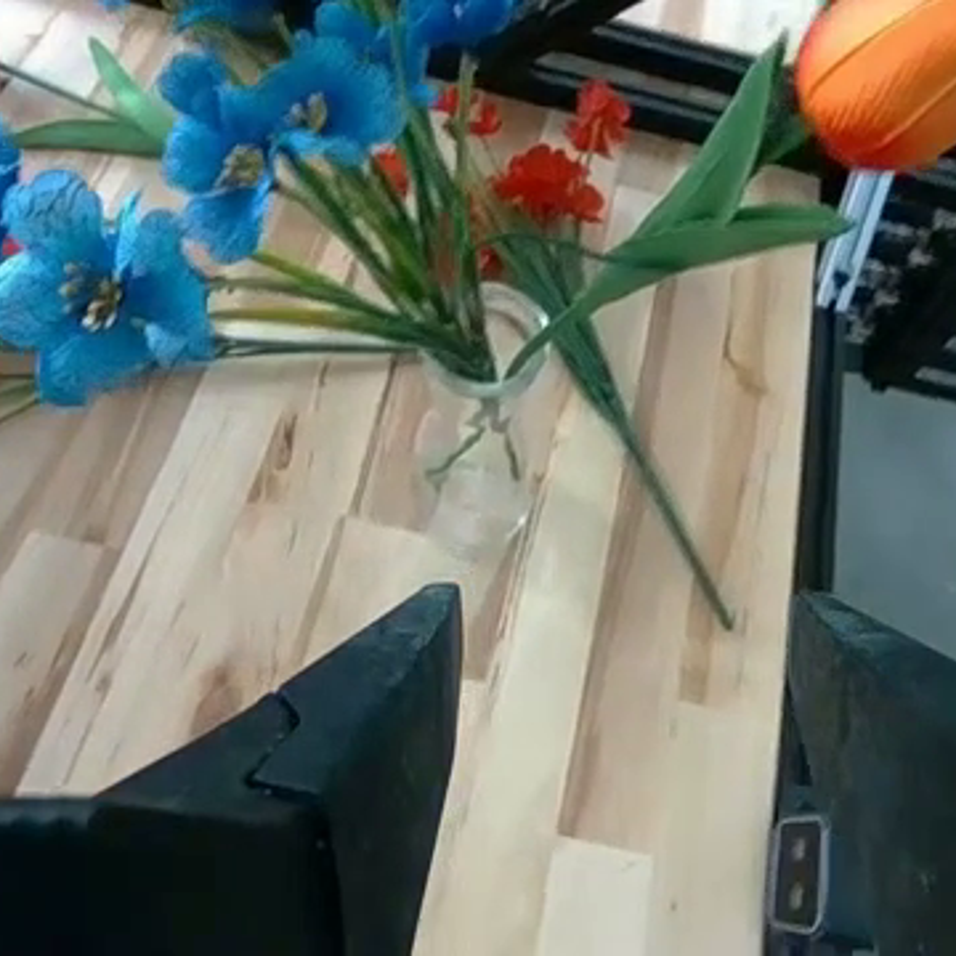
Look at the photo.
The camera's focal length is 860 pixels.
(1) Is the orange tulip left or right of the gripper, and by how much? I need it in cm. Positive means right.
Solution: 5.6
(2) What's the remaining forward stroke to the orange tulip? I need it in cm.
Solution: 7.7
